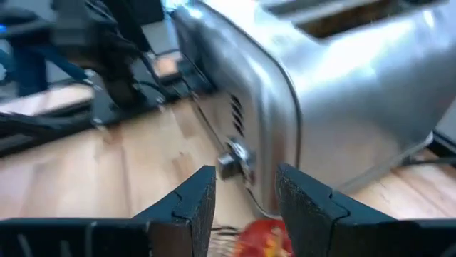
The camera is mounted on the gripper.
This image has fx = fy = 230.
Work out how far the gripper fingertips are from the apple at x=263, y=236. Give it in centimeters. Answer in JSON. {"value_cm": 8.9}
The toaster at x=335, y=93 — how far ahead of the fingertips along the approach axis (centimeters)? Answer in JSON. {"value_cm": 6.2}
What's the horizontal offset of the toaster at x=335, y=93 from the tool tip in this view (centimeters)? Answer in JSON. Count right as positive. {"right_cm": 6.4}
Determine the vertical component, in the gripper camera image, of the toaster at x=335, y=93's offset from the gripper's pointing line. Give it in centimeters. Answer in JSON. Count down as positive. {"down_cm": -2.4}
